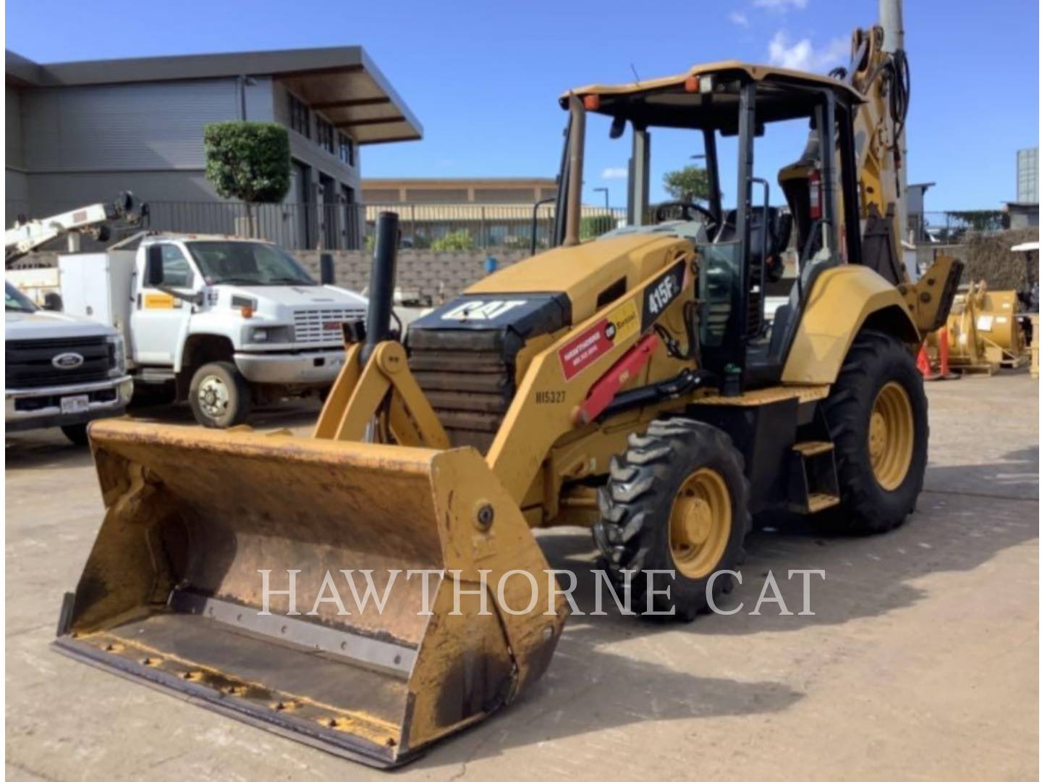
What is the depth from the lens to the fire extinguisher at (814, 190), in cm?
656.2
